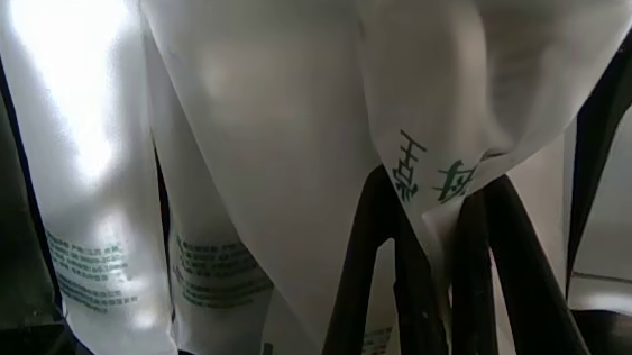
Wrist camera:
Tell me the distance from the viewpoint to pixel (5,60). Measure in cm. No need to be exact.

15 centimeters or so.

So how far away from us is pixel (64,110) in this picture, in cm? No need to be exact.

Estimated at 15 centimeters.

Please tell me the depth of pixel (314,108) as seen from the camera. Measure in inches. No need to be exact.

5 inches or so.

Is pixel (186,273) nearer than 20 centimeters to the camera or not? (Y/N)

Y

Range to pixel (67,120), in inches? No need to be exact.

6 inches.

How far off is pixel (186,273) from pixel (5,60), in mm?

55 millimeters or so.

